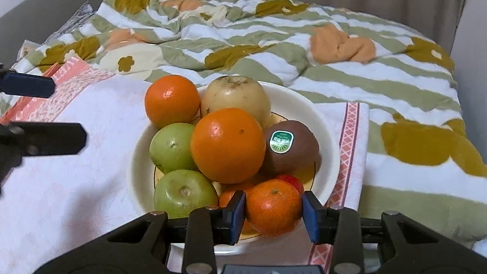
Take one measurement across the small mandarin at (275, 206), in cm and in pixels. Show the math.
Physical size ≈ 3.4 cm
Edges: (275, 177), (275, 236)
Size in pixels = 236 − 177 = 59 px
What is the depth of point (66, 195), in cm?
22.3
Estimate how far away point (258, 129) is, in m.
0.19
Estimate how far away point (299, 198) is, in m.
0.14
